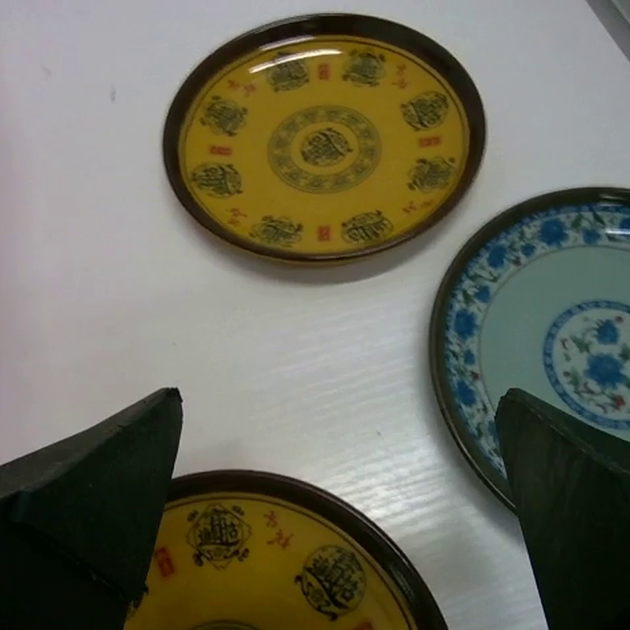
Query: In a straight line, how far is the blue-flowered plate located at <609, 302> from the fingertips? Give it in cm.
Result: 13.0 cm
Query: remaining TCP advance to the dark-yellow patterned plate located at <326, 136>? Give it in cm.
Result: 15.3 cm
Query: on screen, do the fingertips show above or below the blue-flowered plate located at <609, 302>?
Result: below
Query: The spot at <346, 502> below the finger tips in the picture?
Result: yes
